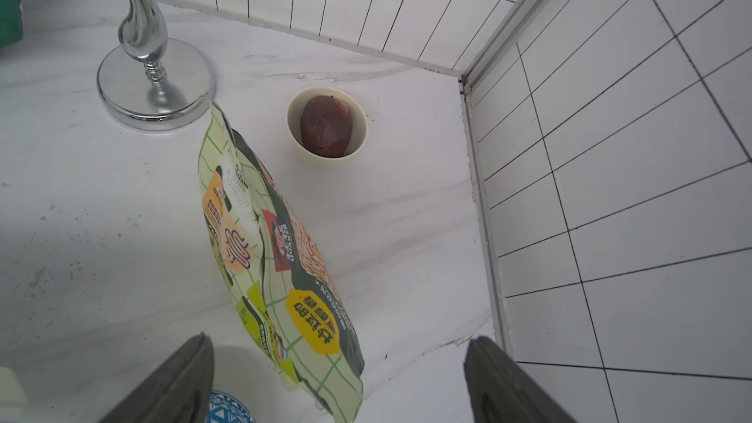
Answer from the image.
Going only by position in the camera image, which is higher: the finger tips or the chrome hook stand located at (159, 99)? the chrome hook stand located at (159, 99)
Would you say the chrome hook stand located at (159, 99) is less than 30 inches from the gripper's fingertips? yes
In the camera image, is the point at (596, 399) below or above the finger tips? below
